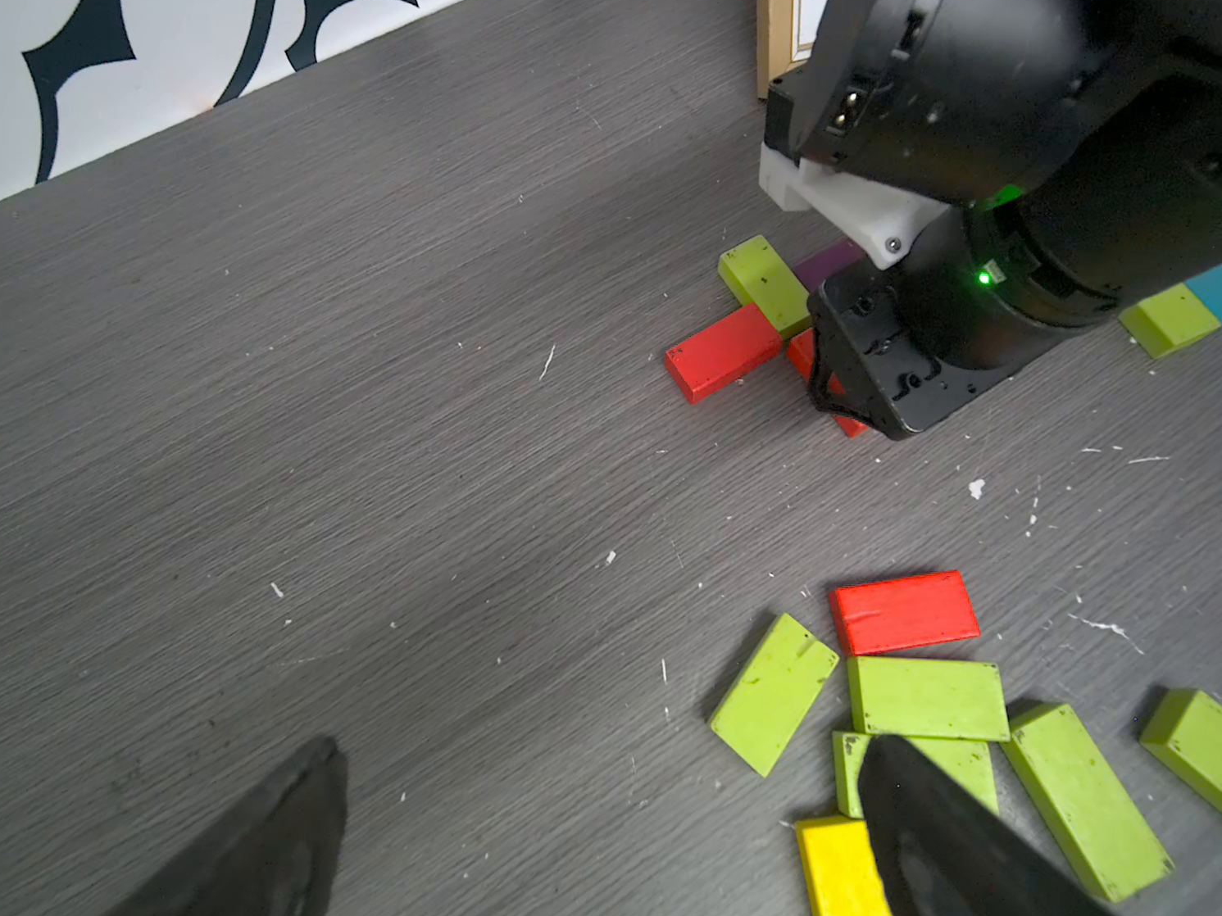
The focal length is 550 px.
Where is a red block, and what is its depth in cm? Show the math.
Pixel: (904, 614)
Endpoints: (836, 624), (971, 604)
Size in the image = sqrt((971 - 836)**2 + (624 - 604)**2) = 136 px
Real size ~ 6.1 cm
Depth = focal length * real size / size in the image = 550 * 6.1 / 136 = 24.7 cm
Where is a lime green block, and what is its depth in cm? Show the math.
Pixel: (756, 719)
Endpoints: (735, 752), (813, 636)
Size in the image = sqrt((813 - 735)**2 + (752 - 636)**2) = 140 px
Real size ~ 5.8 cm
Depth = focal length * real size / size in the image = 550 * 5.8 / 140 = 22.8 cm
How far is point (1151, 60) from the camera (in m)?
0.107
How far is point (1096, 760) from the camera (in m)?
0.225
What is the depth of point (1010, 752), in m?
0.234
